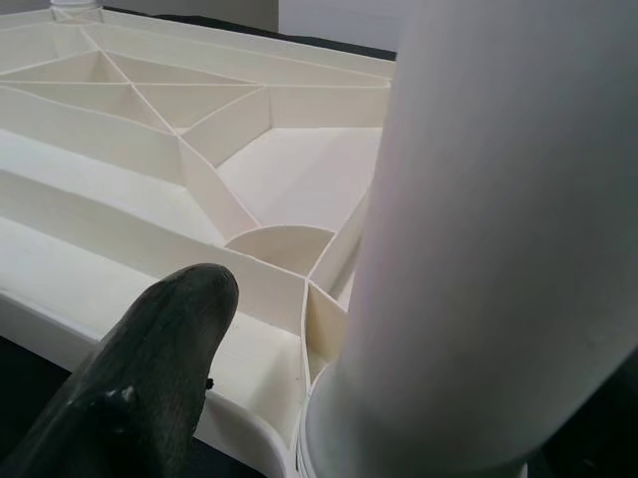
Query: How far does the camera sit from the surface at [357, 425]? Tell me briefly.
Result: The depth of the surface at [357, 425] is 6.7 centimeters.
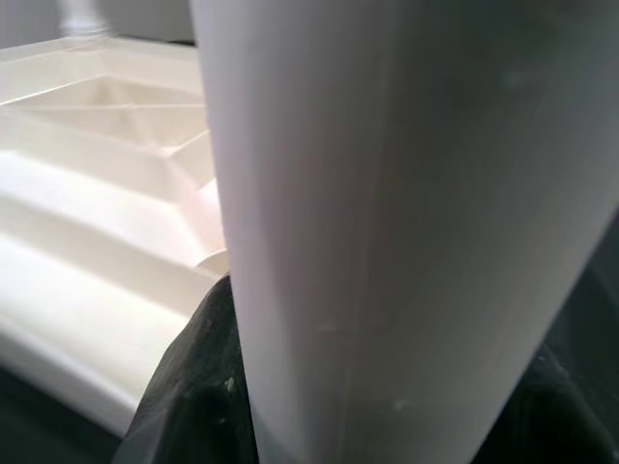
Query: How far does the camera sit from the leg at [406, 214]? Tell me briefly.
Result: The depth of the leg at [406, 214] is 4.7 centimeters.
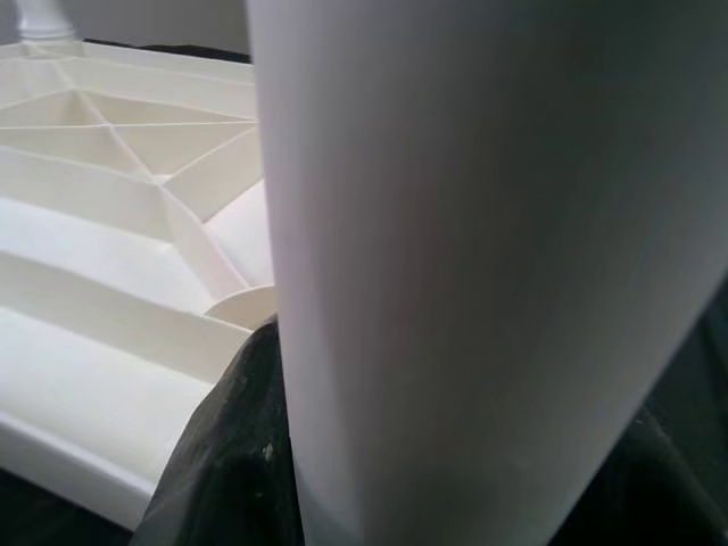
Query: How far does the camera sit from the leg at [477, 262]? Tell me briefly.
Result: The depth of the leg at [477, 262] is 4.6 centimeters.
